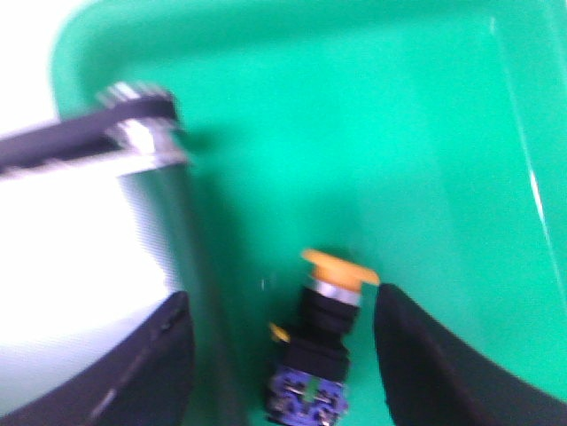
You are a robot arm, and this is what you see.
Seen from the wrist camera, the green tray at x=425, y=134 is offset from the fingertips by 0.080m right.
To be level with the green tray at x=425, y=134, the gripper must still advance 0.154m.
The separation between the fingertips and the button at x=323, y=337 measures 0.094m.
Relative to where the jaws point in the wrist view, the green tray at x=425, y=134 is 0.019m up.
